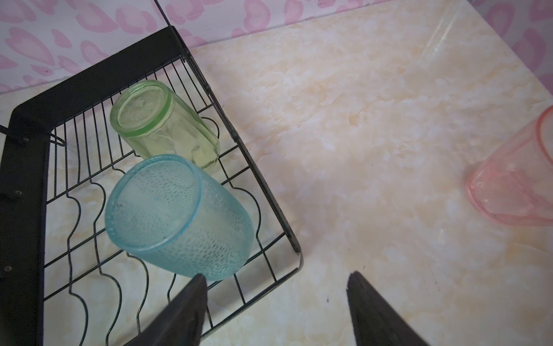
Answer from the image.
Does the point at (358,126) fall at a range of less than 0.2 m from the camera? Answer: No
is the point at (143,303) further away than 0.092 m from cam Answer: Yes
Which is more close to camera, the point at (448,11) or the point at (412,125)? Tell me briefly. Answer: Should be the point at (412,125).
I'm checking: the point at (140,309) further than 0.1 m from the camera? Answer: Yes
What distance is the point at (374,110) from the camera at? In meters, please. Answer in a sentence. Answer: I'd estimate 0.278 m.
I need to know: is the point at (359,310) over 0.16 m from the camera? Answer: No
